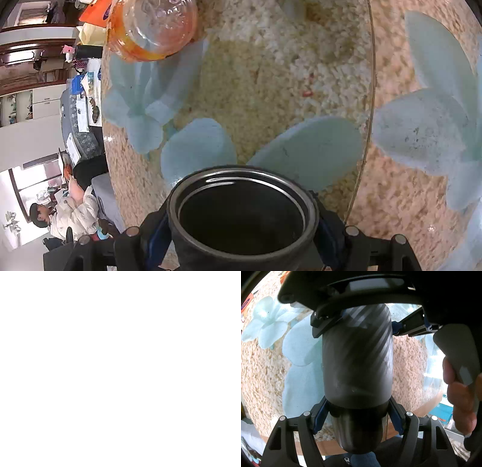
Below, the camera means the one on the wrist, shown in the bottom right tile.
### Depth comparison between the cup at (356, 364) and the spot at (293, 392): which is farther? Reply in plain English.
The spot at (293, 392), it's more distant.

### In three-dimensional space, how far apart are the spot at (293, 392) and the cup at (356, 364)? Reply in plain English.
I get 19.6 centimetres.

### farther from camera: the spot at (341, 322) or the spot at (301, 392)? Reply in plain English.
That would be the spot at (301, 392).

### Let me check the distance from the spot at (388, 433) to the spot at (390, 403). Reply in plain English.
Straight line: 26.6 centimetres.

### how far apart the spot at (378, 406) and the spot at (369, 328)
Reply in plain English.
Straight line: 6.8 centimetres.

